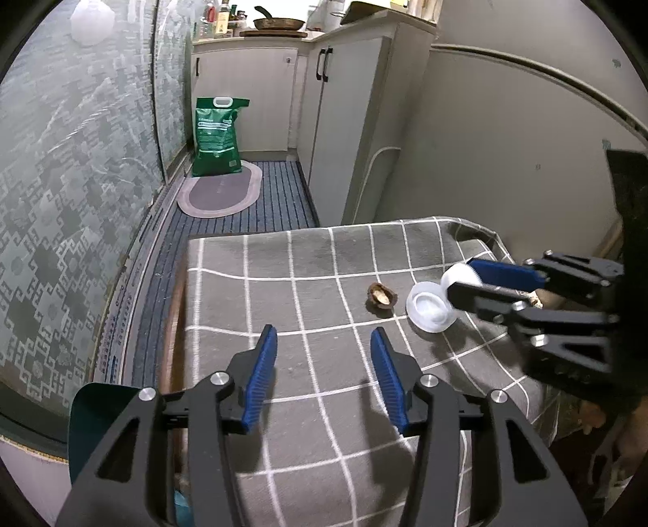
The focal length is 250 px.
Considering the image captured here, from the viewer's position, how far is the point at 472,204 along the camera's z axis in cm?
28.3

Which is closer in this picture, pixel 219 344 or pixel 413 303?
pixel 219 344

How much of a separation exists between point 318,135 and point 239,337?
856mm

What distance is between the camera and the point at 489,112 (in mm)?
215

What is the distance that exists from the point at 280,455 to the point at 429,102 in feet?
1.60

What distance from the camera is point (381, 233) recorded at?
0.20m

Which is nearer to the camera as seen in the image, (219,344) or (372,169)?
(219,344)

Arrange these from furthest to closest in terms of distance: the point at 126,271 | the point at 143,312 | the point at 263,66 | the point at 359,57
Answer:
the point at 263,66
the point at 143,312
the point at 126,271
the point at 359,57

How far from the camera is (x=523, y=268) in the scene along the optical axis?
123 mm

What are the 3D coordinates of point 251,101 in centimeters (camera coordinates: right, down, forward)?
(-36.0, -85.7, 103.0)

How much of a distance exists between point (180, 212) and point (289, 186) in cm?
52.3

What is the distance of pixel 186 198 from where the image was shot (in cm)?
96.6

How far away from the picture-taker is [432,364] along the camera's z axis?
14.3 cm

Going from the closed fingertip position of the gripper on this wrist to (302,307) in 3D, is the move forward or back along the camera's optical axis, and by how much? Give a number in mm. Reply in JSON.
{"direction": "forward", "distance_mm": 33}

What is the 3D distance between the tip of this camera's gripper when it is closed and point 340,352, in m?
0.02

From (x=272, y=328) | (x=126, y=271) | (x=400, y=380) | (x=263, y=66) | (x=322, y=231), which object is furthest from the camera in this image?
(x=263, y=66)

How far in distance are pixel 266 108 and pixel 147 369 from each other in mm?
1253

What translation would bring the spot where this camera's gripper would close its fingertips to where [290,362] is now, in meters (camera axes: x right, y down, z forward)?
(-0.017, 0.019, 0.005)

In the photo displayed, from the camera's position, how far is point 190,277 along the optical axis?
142mm

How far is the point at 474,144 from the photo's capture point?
0.846ft

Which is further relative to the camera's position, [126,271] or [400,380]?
[126,271]

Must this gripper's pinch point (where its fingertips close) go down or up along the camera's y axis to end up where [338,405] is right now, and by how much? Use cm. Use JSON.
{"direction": "down", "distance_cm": 3.8}

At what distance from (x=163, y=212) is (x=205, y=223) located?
7.24 inches

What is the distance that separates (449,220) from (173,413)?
24.0cm

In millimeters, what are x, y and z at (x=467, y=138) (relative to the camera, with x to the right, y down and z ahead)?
(203, -181, 269)

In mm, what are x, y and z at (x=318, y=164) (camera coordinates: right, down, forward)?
(-12, -378, 853)

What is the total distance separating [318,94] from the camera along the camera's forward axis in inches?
30.84
